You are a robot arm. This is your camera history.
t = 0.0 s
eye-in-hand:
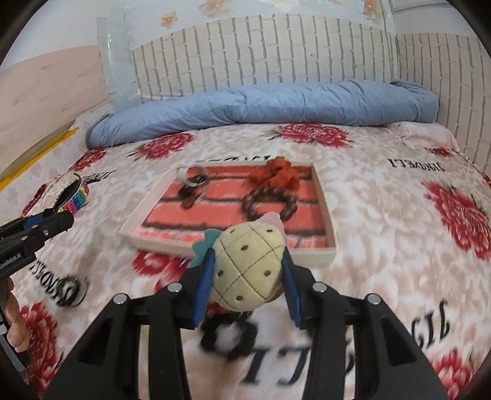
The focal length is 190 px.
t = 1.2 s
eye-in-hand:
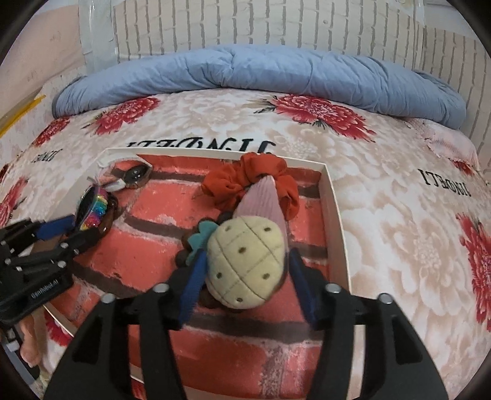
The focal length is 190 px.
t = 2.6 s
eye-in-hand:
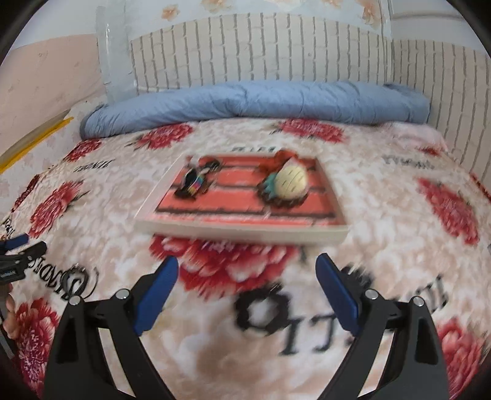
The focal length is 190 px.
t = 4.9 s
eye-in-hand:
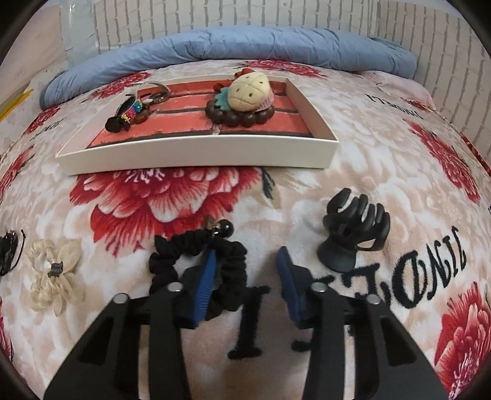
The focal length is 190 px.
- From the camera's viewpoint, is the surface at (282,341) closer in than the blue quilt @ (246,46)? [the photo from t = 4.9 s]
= yep
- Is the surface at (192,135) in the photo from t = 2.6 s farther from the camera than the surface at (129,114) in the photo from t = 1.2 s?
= yep
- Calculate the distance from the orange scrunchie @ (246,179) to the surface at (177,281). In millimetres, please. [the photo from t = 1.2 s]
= 133
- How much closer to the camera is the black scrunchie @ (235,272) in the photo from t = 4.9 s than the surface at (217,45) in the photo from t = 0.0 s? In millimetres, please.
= 752
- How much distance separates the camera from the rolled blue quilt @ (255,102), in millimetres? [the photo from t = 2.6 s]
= 725
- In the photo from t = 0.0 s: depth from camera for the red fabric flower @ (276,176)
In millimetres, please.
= 360
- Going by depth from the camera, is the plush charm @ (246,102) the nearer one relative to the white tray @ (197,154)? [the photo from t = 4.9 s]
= nope
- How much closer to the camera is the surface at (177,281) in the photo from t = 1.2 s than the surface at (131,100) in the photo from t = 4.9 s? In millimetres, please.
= 143
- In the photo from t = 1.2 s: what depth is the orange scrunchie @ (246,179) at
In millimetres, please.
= 193
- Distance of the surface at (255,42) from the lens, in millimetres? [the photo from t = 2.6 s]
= 851
